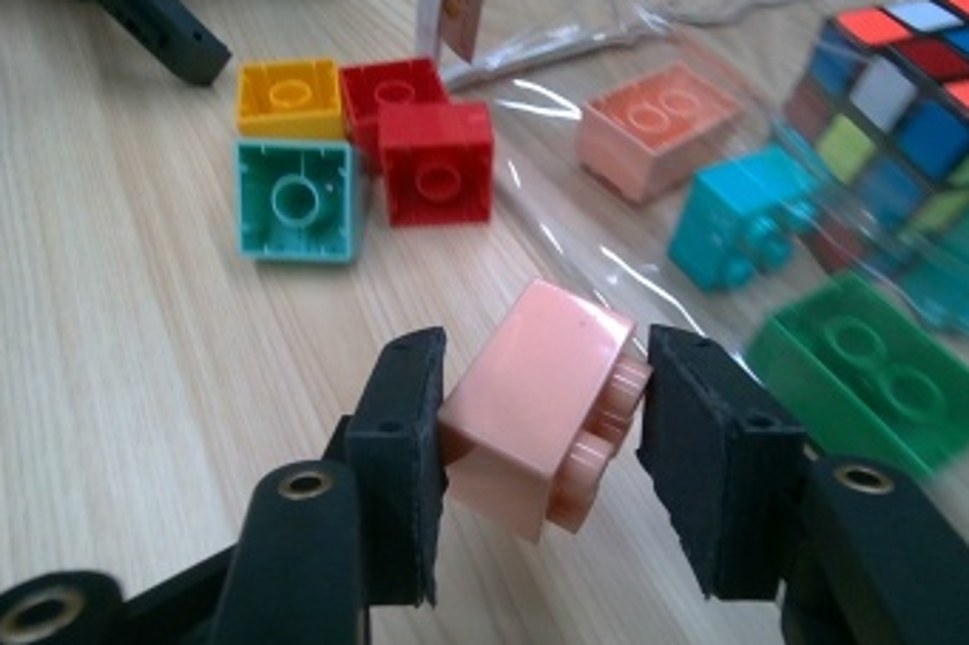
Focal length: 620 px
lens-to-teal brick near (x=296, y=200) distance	18 centimetres
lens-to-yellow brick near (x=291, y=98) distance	20 centimetres
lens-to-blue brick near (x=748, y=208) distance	16 centimetres
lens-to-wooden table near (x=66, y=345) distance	16 centimetres
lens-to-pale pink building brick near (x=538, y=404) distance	8 centimetres
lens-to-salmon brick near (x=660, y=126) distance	19 centimetres
